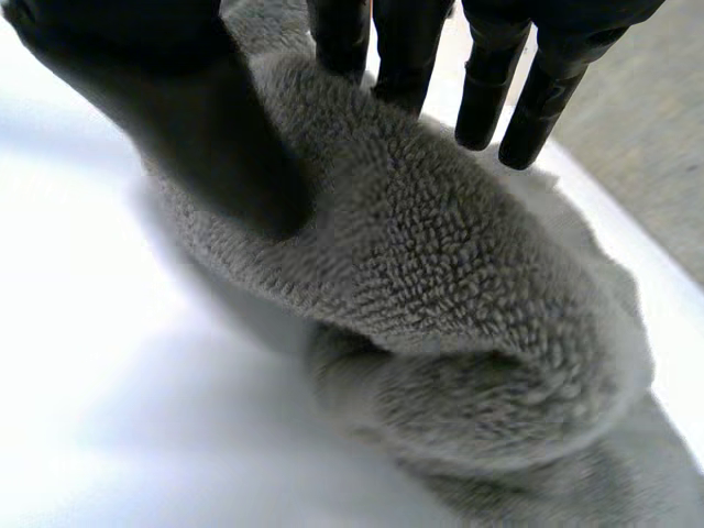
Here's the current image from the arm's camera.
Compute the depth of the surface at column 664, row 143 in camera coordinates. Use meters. 0.643
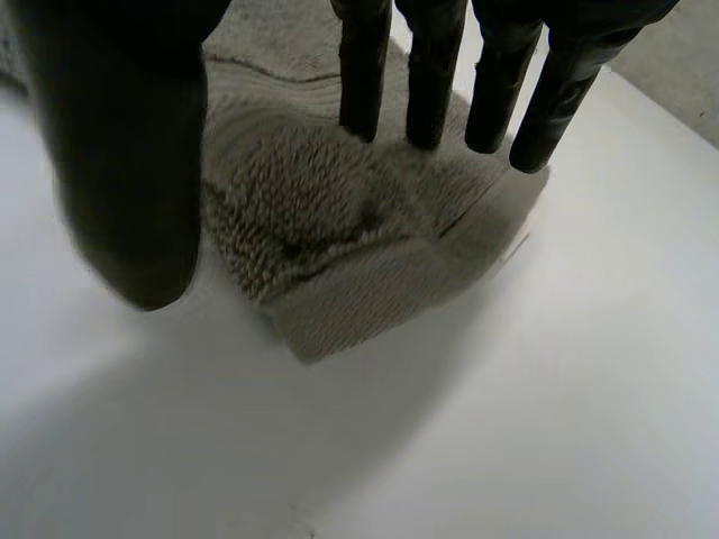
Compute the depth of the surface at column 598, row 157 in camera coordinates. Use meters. 0.411
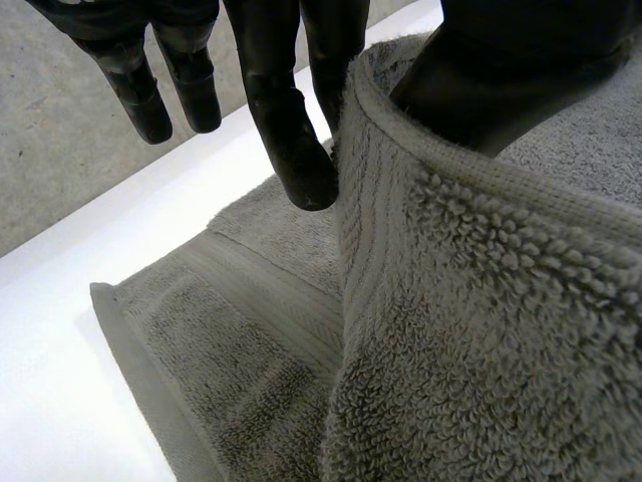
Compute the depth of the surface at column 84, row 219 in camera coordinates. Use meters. 0.532
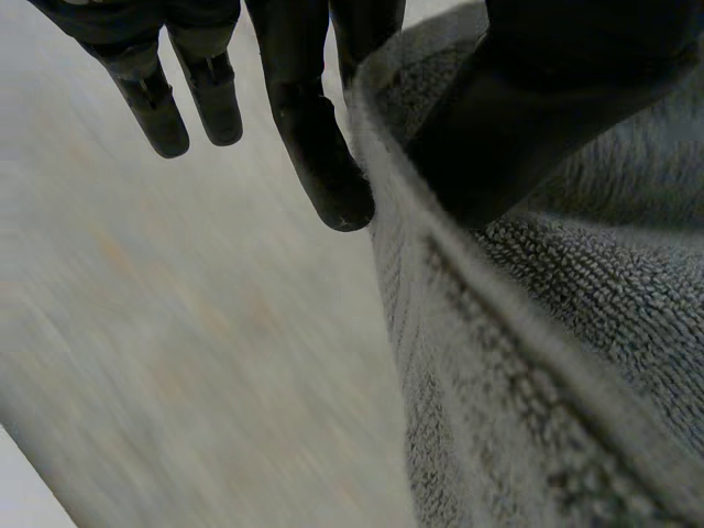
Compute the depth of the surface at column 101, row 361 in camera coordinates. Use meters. 0.546
